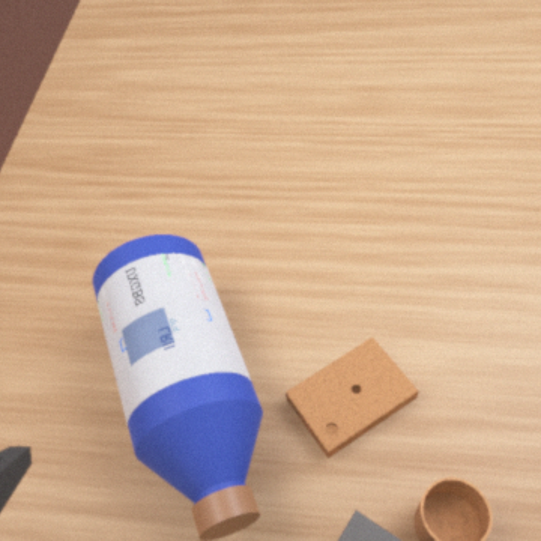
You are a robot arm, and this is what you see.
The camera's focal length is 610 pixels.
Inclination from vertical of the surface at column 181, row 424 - 55°
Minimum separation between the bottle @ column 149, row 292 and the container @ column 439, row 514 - 75 mm
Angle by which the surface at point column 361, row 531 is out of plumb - 90°
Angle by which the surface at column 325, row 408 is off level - 0°
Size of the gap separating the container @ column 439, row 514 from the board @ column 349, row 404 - 44 mm
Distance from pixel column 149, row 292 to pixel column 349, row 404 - 125 mm
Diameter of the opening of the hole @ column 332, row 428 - 7 mm
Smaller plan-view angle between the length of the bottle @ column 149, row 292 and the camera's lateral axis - 69°
